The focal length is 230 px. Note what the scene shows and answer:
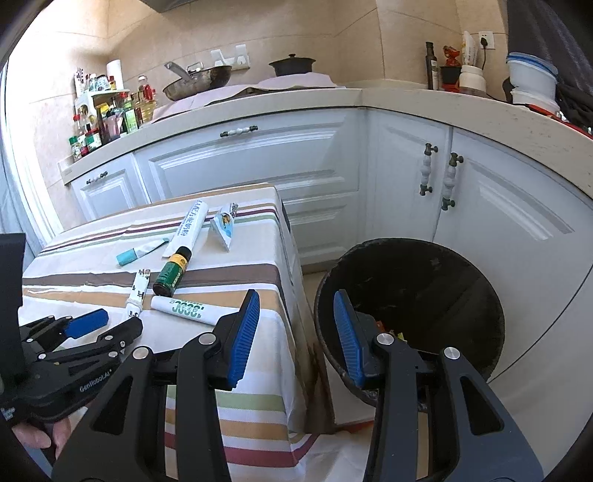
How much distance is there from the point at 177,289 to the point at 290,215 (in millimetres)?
663

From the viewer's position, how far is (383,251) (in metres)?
0.363

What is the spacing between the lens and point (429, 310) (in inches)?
13.90

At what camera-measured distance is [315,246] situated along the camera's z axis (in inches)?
37.97

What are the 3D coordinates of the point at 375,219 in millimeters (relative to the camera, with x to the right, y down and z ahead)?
(284, -72, 800)

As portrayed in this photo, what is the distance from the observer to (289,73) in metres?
0.762

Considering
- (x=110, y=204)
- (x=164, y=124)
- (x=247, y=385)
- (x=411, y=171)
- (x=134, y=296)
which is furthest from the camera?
(x=110, y=204)

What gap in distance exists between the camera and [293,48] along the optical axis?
905 millimetres

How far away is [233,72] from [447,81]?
1.027 meters

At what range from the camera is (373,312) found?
0.414 metres

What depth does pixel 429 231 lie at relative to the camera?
480mm

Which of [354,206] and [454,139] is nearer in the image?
[454,139]

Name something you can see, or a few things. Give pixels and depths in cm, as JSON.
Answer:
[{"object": "pot", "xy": [293, 65], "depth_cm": 73.9}, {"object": "pan", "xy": [196, 82], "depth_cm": 66.7}, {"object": "crumpled white tube", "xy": [138, 292], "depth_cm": 20.3}, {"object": "black bin", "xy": [407, 282], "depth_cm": 37.8}, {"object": "green bottle", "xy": [172, 272], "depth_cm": 21.5}]

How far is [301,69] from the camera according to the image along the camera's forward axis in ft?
2.472

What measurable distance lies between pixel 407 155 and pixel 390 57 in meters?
0.468

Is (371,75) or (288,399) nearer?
(288,399)

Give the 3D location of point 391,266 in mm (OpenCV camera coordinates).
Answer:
(164, 48, 375)

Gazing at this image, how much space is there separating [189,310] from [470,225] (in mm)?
460
